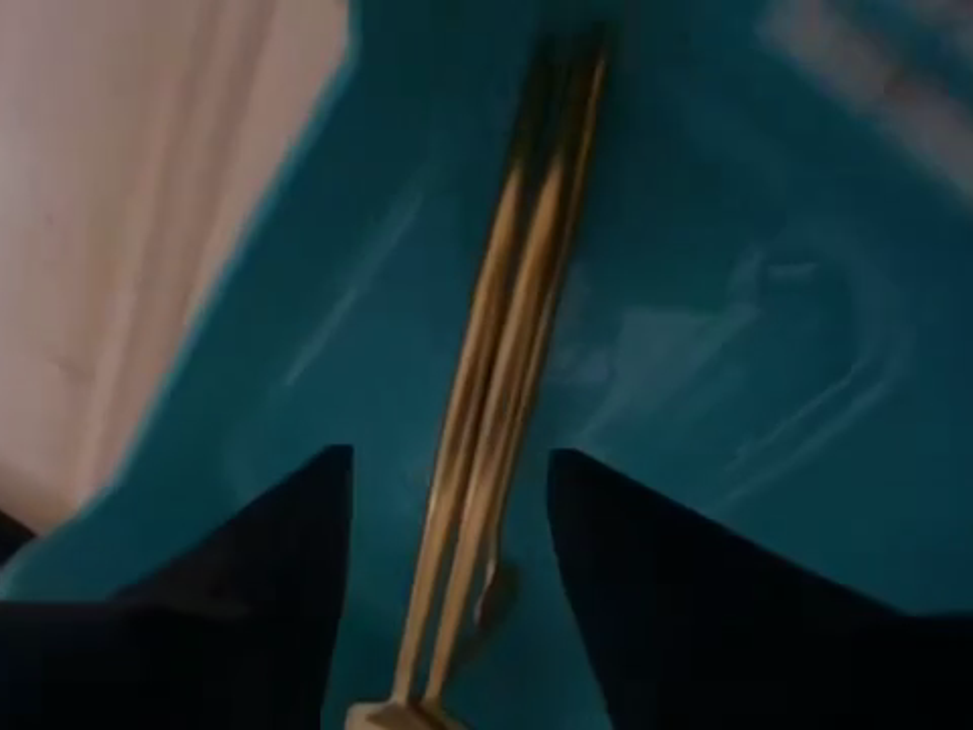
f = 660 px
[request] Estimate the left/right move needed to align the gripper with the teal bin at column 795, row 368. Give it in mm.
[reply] Just about 81 millimetres right.
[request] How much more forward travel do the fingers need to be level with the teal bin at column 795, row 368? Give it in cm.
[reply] About 4.6 centimetres along the axis.
